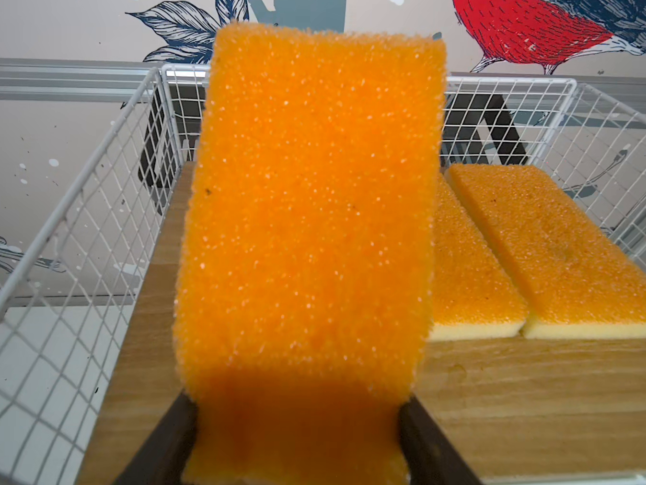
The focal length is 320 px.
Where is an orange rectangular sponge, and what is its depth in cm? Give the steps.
Location: (303, 310)
Endpoints: (182, 251), (432, 271)
Span in pixels = √((432 − 182)² + (271 − 251)²) = 251 px
True span ≈ 6.4 cm
Distance from the camera = focal length × true span / span in pixels = 320 × 6.4 / 251 = 8.2 cm
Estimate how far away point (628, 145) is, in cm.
50.5
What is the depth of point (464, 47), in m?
0.413
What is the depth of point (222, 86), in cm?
8.8
